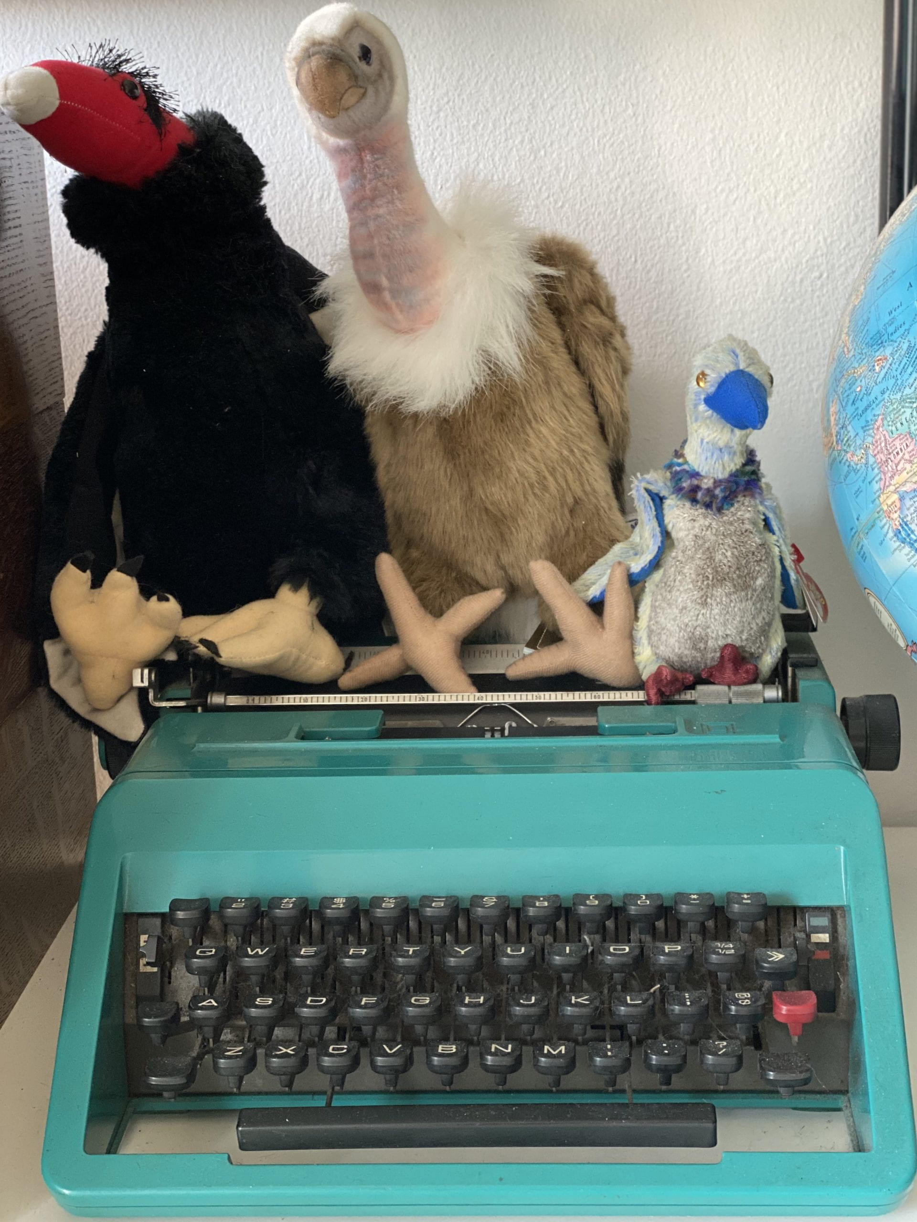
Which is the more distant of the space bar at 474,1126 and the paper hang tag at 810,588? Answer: The paper hang tag
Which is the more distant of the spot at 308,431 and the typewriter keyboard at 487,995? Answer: The spot at 308,431
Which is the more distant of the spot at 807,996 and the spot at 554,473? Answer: The spot at 554,473
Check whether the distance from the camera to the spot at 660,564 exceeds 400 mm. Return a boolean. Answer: True
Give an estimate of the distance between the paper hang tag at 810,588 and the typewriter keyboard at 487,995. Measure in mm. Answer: 246 mm
